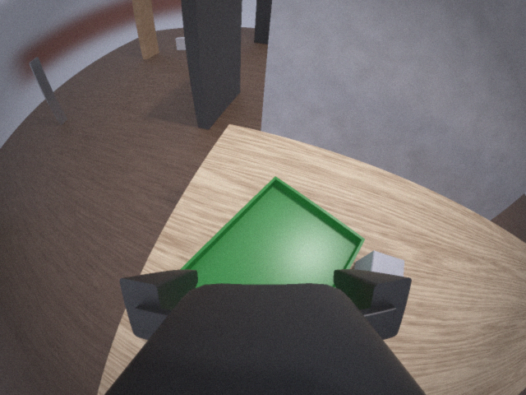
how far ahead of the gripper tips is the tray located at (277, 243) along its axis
11.1 cm.
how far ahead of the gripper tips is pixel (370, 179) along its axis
18.8 cm.
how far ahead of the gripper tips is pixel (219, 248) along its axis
10.1 cm.
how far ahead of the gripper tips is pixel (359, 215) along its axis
14.6 cm.
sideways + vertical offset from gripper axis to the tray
1.5 cm to the right, then 0.0 cm up.
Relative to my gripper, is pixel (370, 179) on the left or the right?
Right.
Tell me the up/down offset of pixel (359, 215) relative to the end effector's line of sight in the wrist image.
3.0 cm up.
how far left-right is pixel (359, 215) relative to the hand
14.3 cm to the right.
